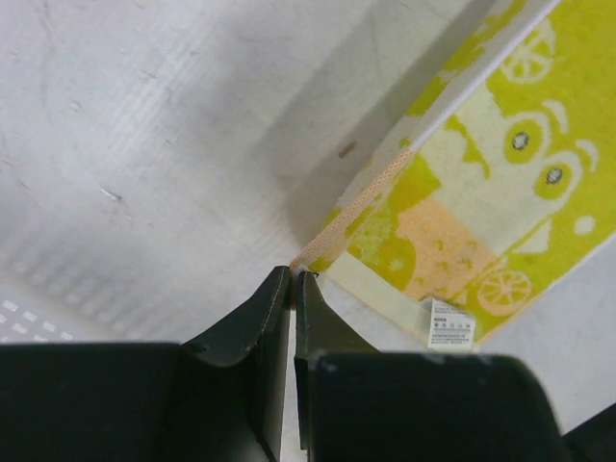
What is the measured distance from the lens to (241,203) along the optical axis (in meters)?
0.207

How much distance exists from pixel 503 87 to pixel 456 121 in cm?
2.9

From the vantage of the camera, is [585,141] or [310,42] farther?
[585,141]

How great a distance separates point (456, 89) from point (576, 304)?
19.8 centimetres

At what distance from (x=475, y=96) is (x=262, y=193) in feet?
0.402

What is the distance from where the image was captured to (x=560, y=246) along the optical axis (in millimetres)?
245

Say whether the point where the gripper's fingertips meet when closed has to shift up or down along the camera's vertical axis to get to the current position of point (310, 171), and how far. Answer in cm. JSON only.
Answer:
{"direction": "up", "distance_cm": 5.1}

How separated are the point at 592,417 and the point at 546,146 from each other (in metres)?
0.277

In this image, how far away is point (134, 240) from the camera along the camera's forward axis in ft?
0.681

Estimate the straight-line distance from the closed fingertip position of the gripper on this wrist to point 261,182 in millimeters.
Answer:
73

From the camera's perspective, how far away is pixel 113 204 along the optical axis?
19.7cm

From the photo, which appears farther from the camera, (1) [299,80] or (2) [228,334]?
(1) [299,80]

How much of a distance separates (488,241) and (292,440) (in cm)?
20.6

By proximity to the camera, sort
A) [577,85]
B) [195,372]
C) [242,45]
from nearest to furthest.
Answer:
[195,372]
[242,45]
[577,85]

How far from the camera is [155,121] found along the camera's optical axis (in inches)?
7.19

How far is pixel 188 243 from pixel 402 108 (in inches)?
5.41

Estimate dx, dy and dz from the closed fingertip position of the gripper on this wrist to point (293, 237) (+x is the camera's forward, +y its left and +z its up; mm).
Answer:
(70, 2, 16)

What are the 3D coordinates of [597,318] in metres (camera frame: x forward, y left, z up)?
(0.283, -0.220, -0.063)

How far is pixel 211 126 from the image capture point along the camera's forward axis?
7.37 inches

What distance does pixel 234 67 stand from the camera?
0.177 m

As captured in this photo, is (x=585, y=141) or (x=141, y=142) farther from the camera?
(x=585, y=141)

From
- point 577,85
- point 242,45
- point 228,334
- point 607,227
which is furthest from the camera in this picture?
point 607,227

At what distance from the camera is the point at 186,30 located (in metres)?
0.168

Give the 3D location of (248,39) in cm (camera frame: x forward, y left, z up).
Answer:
(17.3, 2.6, 9.0)

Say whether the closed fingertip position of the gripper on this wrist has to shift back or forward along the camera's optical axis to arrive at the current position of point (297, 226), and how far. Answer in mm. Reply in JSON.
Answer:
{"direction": "forward", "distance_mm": 68}

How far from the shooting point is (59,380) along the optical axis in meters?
0.032

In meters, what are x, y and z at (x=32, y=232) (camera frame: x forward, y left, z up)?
(0.198, 0.145, 0.002)
